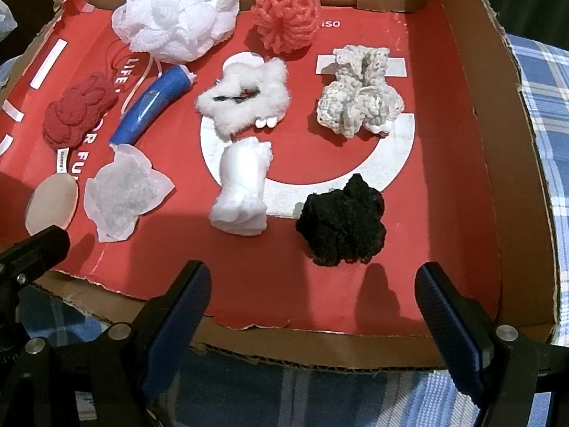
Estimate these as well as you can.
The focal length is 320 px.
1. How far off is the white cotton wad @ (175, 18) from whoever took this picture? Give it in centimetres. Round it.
19 centimetres
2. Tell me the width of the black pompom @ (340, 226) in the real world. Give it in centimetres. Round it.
4 centimetres
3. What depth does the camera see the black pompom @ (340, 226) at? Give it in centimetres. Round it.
13 centimetres
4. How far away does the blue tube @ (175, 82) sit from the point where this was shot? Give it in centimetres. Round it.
20 centimetres
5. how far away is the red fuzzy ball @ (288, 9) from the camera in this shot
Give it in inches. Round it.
7 inches
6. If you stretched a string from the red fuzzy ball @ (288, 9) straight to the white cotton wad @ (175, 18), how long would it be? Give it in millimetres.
81 millimetres
